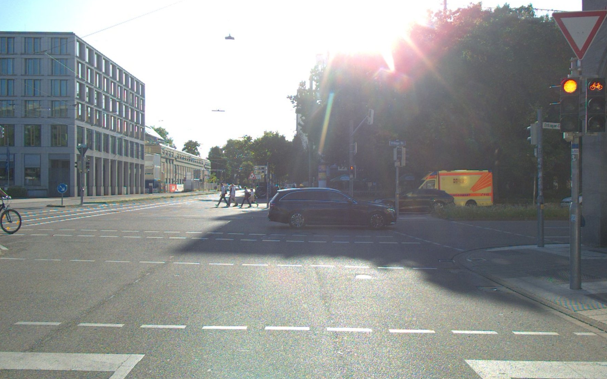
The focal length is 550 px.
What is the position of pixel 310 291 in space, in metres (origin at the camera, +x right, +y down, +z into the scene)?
(0.11, 1.49, 8.48)

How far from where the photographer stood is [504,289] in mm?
9046

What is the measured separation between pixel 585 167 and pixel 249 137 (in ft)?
219

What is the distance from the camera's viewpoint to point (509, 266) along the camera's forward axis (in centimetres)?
1119

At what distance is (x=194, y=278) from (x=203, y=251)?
155 inches

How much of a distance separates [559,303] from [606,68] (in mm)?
8099

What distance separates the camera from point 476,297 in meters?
8.29

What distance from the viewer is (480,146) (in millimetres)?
50472

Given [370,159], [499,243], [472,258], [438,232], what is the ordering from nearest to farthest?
1. [472,258]
2. [499,243]
3. [438,232]
4. [370,159]

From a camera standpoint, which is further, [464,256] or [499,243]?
[499,243]

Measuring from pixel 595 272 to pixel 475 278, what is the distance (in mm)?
2110

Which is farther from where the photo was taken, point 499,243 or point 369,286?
point 499,243

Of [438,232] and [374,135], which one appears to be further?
[374,135]

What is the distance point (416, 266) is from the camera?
11438mm

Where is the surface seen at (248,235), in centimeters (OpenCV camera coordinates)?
(-177, 140, 1779)

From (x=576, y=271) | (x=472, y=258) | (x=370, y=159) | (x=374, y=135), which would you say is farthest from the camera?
(x=370, y=159)

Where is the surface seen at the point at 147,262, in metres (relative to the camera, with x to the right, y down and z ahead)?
(-3.16, 1.41, 11.20)

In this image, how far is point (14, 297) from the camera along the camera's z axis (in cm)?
771

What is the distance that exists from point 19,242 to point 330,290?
31.7ft

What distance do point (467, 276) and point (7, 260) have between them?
8.96m

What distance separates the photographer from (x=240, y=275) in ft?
32.5

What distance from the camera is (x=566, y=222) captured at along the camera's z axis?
22.5 meters

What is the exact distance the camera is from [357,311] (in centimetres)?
712
